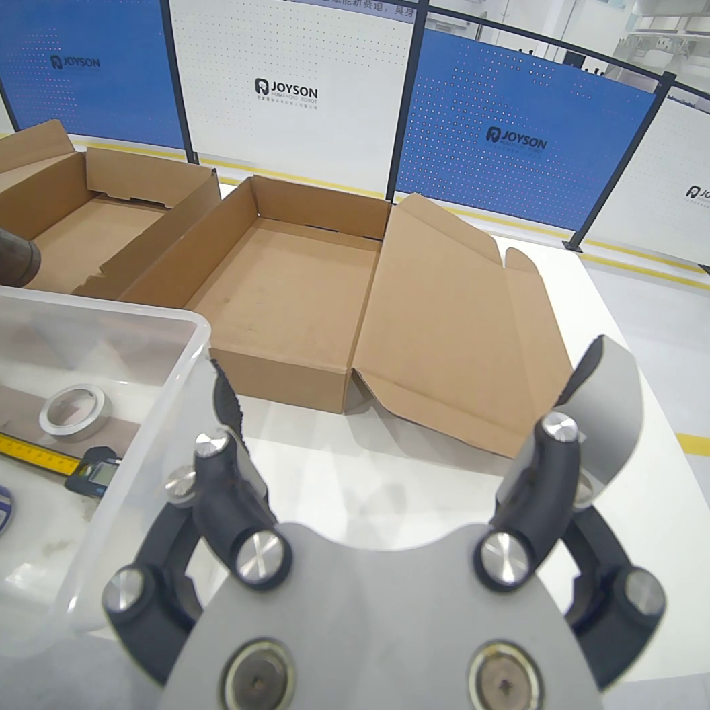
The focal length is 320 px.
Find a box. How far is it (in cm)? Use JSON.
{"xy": [311, 287], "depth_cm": 41.6}
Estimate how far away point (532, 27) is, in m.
2.13
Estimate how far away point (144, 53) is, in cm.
181.5
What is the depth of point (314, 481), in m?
0.26
